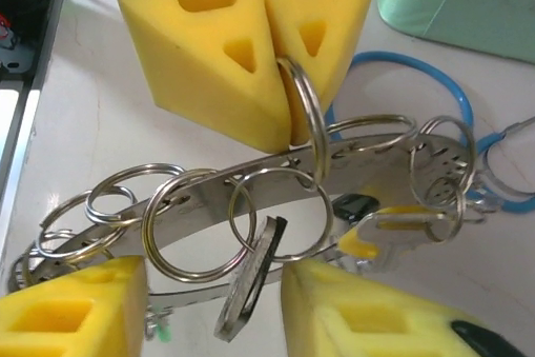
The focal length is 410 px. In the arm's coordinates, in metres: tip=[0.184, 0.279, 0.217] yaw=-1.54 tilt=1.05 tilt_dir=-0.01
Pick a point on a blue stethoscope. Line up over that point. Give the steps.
Blue stethoscope: at (534, 199)
Where the gripper would land: (191, 355)
Offset right in the image ≈ 0.273 m
Offset up in the image ≈ 0.112 m
Image right, in the arm's axes = (cos(yaw), sin(yaw)) = (cos(-1.54), sin(-1.54)) = (0.031, -1.000)
Image up, in the arm's axes = (-sin(yaw), cos(yaw)) = (1.000, 0.031)
Move = offset right * image right + offset up * image up = 0.273 * (0.031, -1.000) + 0.112 * (1.000, 0.031) = (0.120, -0.270) m
Target = tip + move = (0.184, 0.279) + (0.120, -0.270) = (0.304, 0.009) m
Length of the move = sqrt(0.120^2 + (-0.270)^2) = 0.295 m
Lined up before moving (within 0.02 m)? 0.295 >= 0.02, so no
